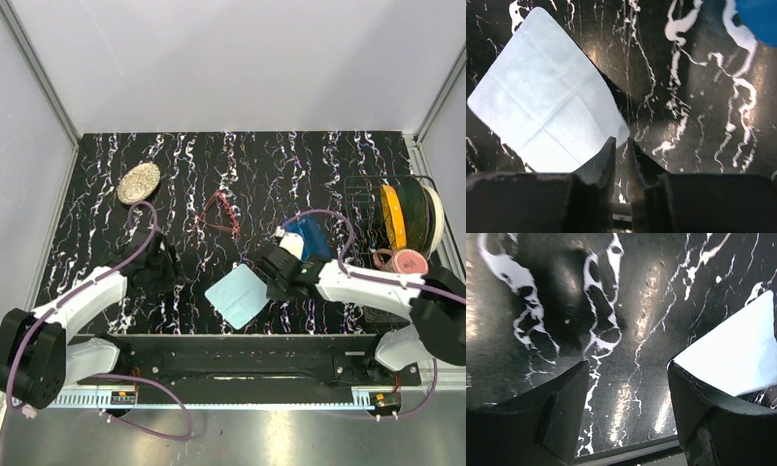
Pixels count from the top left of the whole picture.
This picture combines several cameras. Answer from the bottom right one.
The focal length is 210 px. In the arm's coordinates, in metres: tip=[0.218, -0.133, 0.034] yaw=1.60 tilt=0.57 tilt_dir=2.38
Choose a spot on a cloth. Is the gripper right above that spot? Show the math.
Cloth: at (737, 353)
Going straight down, the gripper lands at: (615, 349)
Offset right in the image ~ 0.152 m
Offset up in the image ~ -0.039 m
Image right, in the arm's axes = (cos(yaw), sin(yaw)) = (cos(1.60), sin(1.60)) = (-0.029, 1.000)
Image up, in the arm's axes = (-sin(yaw), cos(yaw)) = (-1.000, -0.029)
Move = offset right * image right + offset up * image up = 0.152 * (-0.029, 1.000) + (-0.039) * (-1.000, -0.029) = (0.035, 0.153) m
Goal = tip + move = (0.218, -0.133) + (0.035, 0.153) = (0.253, 0.020) m
Distance to move = sqrt(0.035**2 + 0.153**2) = 0.157 m
Lined up (within 0.02 m)? 0.157 >= 0.02, so no
